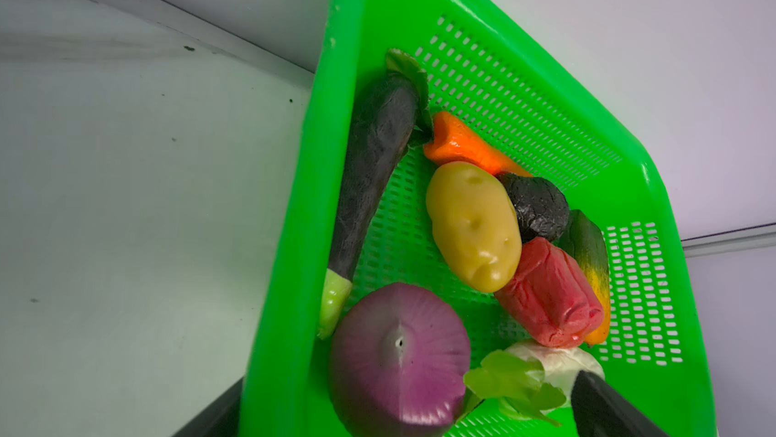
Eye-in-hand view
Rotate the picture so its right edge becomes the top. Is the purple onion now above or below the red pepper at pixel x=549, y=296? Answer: Below.
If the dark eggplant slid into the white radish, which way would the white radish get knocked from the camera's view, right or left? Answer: Right.
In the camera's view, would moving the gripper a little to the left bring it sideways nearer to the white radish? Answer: No.
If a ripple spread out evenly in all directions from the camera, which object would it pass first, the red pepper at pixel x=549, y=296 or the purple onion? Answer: The purple onion.
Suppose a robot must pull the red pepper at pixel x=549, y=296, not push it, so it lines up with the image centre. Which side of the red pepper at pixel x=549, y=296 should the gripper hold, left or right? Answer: Left.
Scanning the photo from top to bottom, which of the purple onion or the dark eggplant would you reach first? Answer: The dark eggplant.
